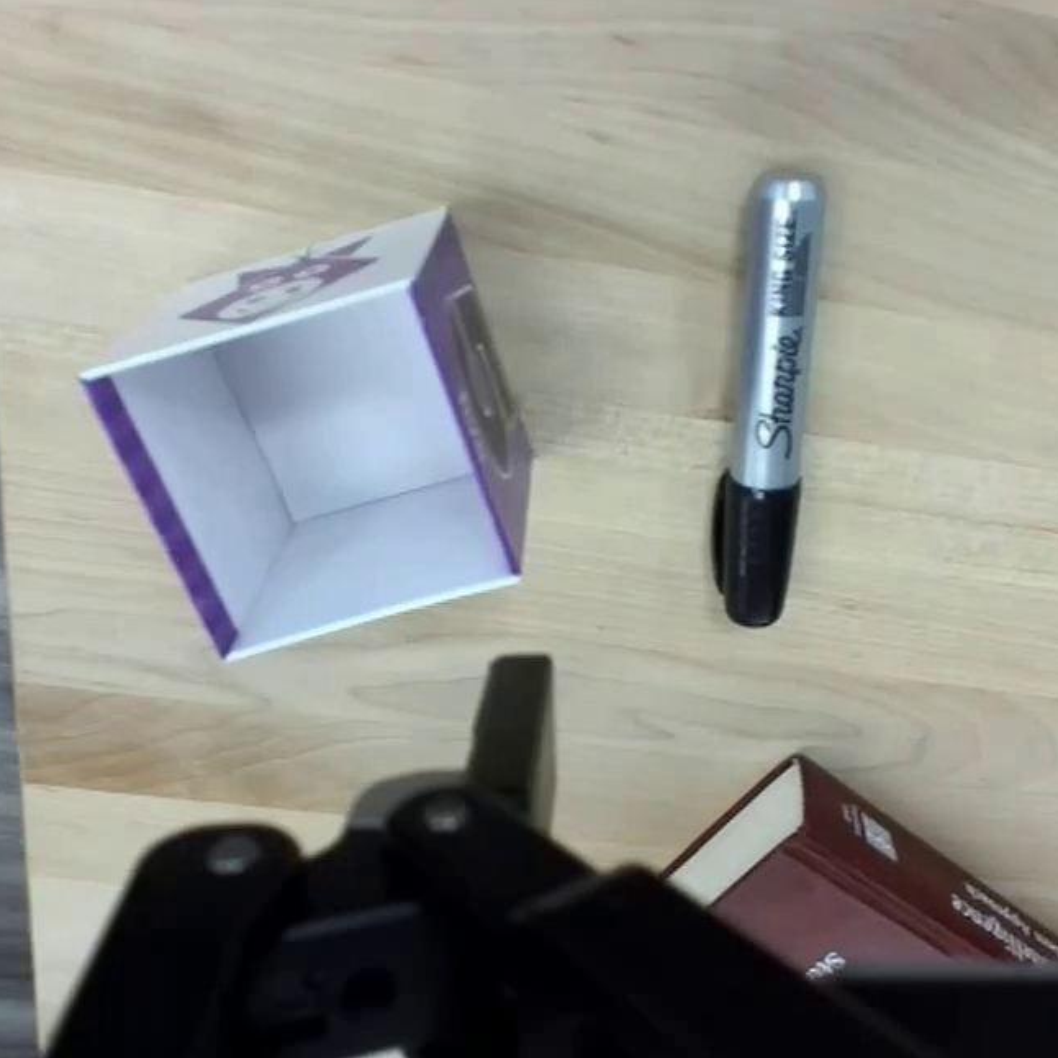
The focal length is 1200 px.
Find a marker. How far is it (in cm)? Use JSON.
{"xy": [783, 236], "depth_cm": 32.9}
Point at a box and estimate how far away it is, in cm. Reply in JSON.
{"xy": [302, 400], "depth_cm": 36.0}
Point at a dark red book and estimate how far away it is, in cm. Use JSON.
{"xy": [804, 867], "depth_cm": 40.7}
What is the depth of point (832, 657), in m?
0.42
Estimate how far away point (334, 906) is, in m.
0.11
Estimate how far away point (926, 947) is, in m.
0.43
